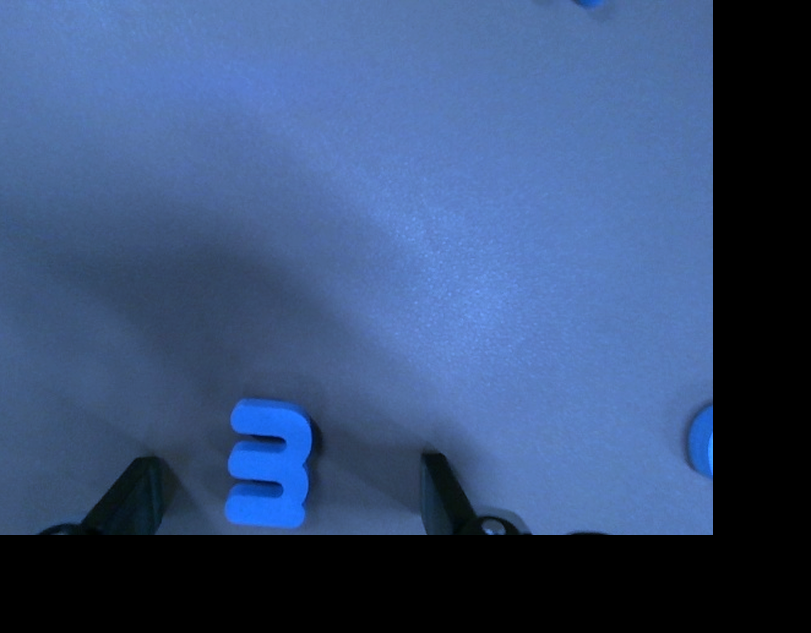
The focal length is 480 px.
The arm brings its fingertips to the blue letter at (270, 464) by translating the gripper zero inches left, one inch up and one inch back.
